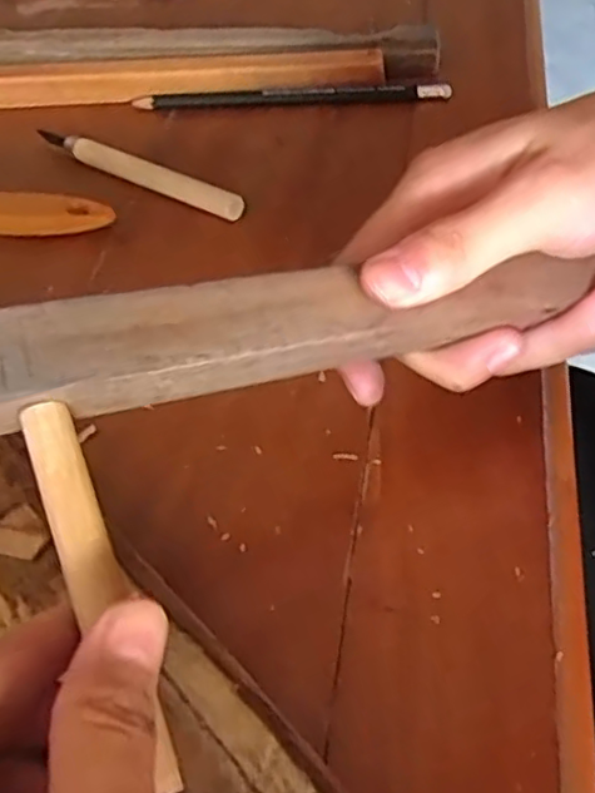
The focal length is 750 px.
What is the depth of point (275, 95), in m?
0.419
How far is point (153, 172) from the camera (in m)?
0.378
